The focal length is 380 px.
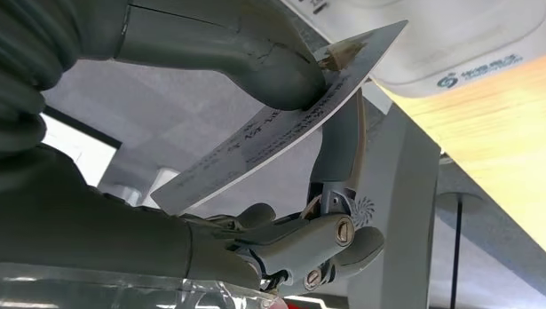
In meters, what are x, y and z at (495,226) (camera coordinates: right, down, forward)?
(1.394, 0.453, 2.283)

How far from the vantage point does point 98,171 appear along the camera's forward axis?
261.3cm

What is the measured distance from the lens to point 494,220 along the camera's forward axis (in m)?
2.200

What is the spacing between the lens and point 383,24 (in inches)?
5.79

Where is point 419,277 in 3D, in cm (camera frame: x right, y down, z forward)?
(42.2, 35.4, 107.4)

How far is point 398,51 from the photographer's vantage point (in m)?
0.157

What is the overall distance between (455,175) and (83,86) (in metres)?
1.944

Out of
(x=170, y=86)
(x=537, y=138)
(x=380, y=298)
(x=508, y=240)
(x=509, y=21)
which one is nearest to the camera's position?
(x=509, y=21)

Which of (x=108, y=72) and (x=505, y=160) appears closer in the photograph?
(x=505, y=160)

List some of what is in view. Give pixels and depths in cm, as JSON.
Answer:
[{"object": "card reader", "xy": [426, 1], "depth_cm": 13.2}]

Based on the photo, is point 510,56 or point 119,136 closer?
point 510,56

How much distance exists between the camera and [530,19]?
0.420 feet

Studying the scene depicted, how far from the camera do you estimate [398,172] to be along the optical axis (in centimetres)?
110.5

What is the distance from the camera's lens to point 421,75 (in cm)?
16.8

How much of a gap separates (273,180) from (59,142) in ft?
4.399

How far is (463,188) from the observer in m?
1.952

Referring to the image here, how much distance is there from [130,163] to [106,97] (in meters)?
0.956

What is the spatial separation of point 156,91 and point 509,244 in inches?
95.72
